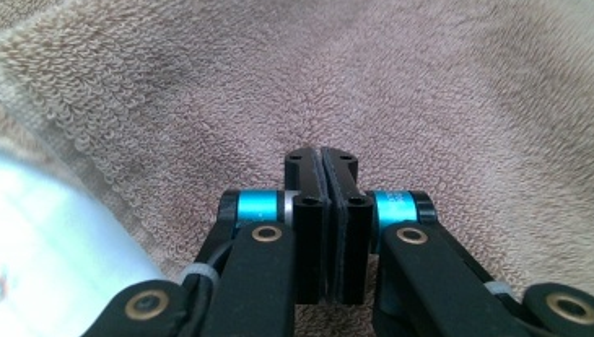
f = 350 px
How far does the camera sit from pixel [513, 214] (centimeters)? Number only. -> 14.1
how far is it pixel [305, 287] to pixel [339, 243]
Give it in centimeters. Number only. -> 1.3
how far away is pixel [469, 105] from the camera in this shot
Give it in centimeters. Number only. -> 16.1
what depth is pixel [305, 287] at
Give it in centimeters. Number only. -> 8.3
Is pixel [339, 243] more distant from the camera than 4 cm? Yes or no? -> yes
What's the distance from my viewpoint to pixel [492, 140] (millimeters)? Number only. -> 155
